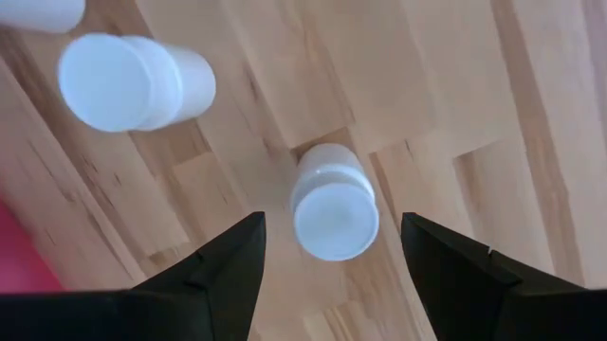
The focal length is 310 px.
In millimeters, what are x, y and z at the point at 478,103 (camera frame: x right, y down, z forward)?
(101, -39, 180)

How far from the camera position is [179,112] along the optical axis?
0.14m

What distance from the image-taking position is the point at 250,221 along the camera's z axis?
0.10 meters

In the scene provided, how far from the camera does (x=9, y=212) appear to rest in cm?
20.6

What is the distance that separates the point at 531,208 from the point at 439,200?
0.198 ft

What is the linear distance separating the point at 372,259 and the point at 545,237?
11.6 cm

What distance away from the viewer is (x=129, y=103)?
0.12m

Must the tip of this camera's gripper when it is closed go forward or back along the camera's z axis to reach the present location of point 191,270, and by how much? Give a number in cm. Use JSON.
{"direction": "back", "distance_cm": 4.3}

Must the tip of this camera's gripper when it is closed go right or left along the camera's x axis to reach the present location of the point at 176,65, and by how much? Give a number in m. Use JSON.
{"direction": "left", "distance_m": 0.066}

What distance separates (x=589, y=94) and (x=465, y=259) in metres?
0.18

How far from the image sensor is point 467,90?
0.18 meters

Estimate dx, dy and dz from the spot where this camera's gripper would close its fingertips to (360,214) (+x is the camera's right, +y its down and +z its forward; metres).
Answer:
(0.011, -0.001, 0.016)

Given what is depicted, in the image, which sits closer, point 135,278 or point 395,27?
point 395,27

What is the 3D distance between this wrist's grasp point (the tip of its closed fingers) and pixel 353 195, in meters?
0.02

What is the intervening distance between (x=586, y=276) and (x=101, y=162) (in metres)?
0.33

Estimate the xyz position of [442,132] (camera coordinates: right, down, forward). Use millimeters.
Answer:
(82, -23, 186)

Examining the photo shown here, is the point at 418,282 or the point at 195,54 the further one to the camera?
the point at 195,54

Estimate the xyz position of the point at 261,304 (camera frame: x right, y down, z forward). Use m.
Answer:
(-0.033, 0.097, 0.223)

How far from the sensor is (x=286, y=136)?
7.42 inches

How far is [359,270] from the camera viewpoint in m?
0.21

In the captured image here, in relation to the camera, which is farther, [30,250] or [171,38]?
[30,250]

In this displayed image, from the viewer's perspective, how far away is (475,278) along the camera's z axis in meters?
0.07

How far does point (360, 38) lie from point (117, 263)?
220mm

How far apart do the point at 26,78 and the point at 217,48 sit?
0.12 m

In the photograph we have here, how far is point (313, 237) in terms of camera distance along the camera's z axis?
0.13 meters

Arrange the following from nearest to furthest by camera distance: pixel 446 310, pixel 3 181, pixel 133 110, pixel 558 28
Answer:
pixel 446 310 → pixel 133 110 → pixel 558 28 → pixel 3 181

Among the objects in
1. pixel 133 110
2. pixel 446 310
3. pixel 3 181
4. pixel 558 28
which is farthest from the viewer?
pixel 3 181
